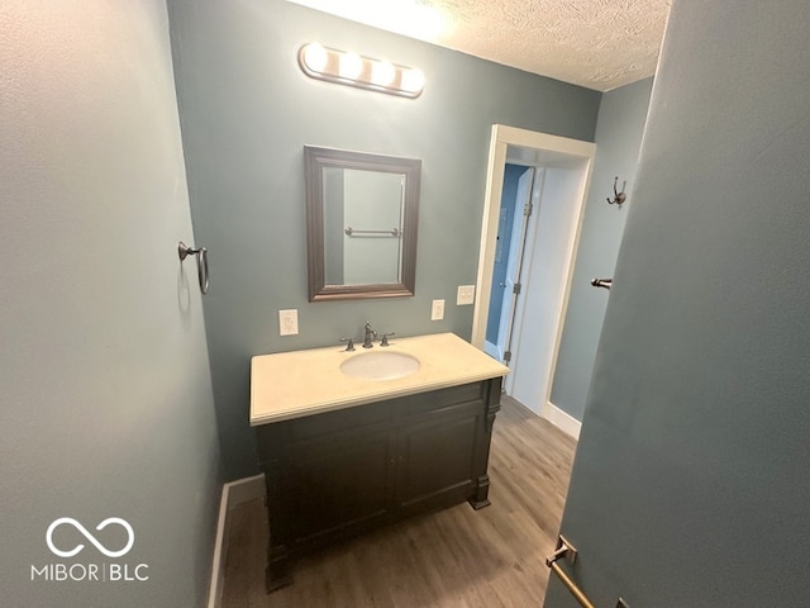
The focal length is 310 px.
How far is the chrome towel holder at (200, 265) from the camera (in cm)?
119.1
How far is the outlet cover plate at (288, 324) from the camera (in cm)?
154.4
